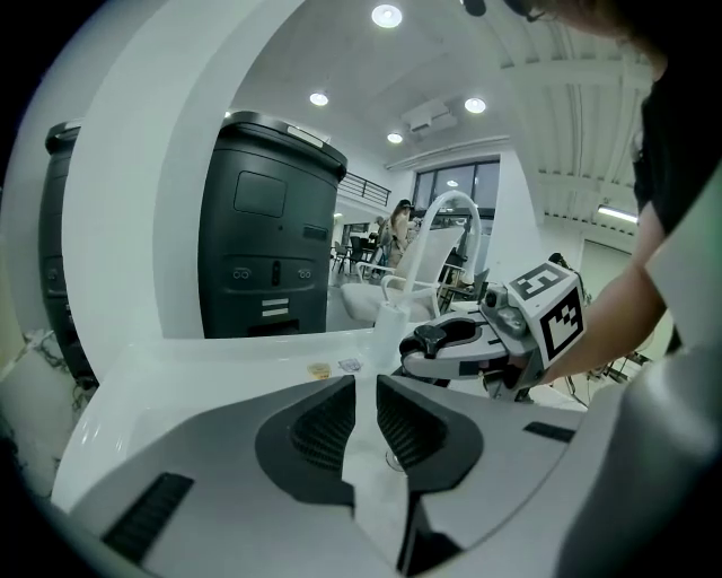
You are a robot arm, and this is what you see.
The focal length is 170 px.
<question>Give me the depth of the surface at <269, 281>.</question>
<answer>Roughly 54.5 centimetres from the viewpoint.</answer>
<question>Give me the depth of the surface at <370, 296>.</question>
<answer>Roughly 83.9 centimetres from the viewpoint.</answer>
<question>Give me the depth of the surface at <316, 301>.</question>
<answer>Roughly 73.5 centimetres from the viewpoint.</answer>
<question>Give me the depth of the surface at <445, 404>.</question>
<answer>Roughly 6.4 centimetres from the viewpoint.</answer>
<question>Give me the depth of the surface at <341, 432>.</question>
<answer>Roughly 8.9 centimetres from the viewpoint.</answer>
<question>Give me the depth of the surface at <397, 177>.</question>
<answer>Roughly 660.6 centimetres from the viewpoint.</answer>
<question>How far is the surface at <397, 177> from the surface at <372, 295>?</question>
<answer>That's roughly 778.1 centimetres.</answer>
